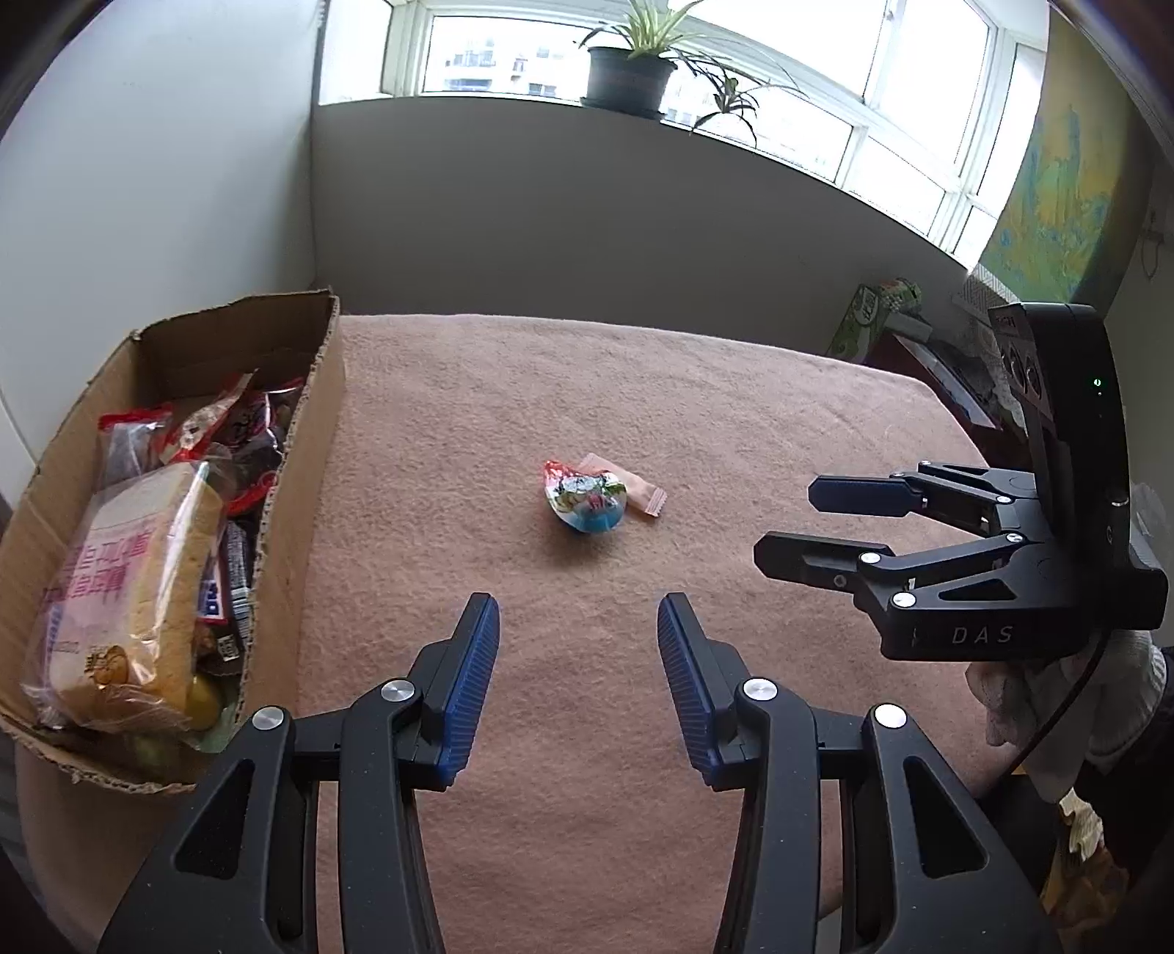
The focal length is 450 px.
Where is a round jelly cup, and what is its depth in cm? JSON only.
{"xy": [588, 501], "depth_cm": 20.5}
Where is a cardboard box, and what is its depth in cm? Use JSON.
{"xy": [294, 514], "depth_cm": 14.7}
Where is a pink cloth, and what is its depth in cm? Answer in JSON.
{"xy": [661, 412], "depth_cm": 29.1}
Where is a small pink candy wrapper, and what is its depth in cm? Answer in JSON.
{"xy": [640, 494], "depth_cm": 23.3}
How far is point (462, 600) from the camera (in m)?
0.177
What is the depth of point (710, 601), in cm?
19.7
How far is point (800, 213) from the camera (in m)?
0.677
